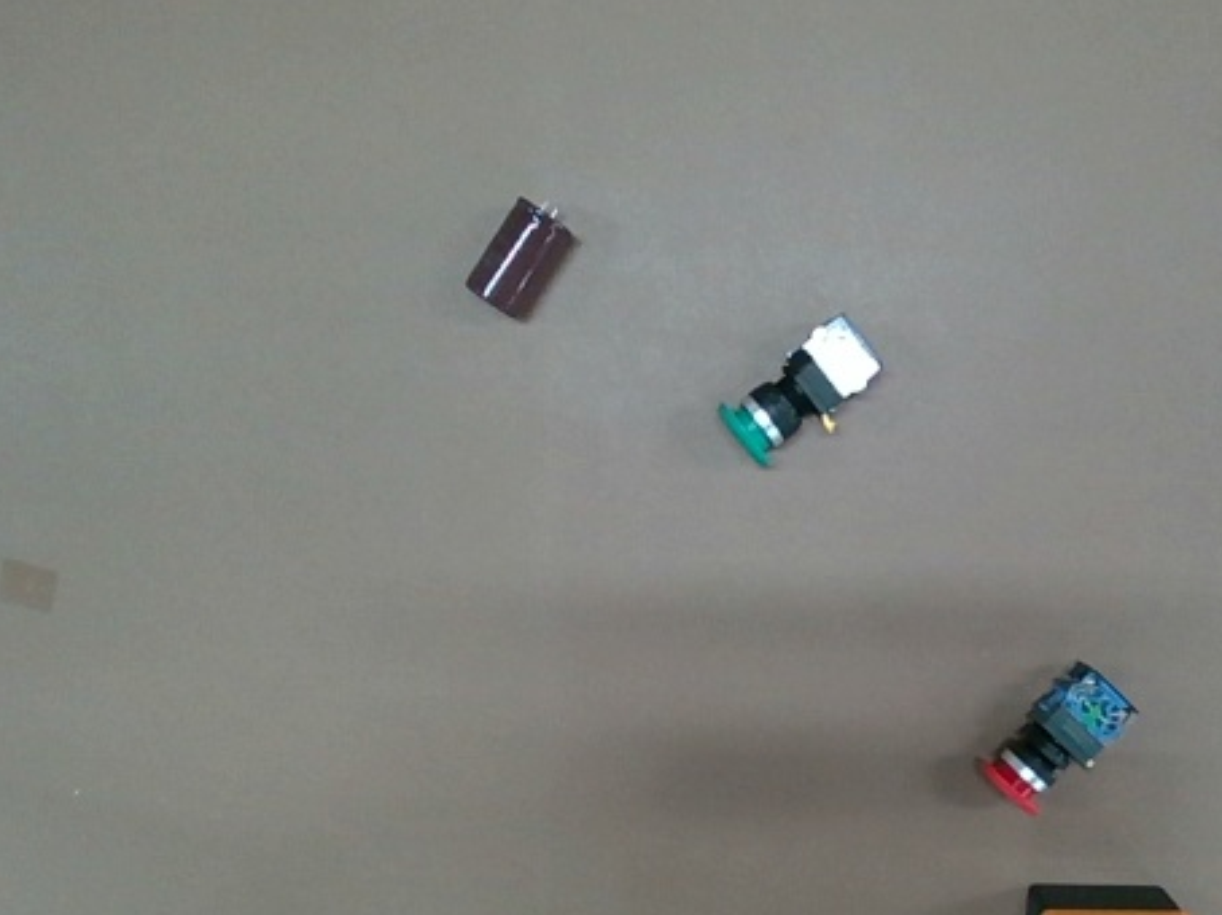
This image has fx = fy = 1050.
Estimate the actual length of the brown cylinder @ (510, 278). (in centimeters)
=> 5 cm
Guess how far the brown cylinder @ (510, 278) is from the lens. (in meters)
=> 0.50 m
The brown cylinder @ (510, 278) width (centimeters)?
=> 3 cm
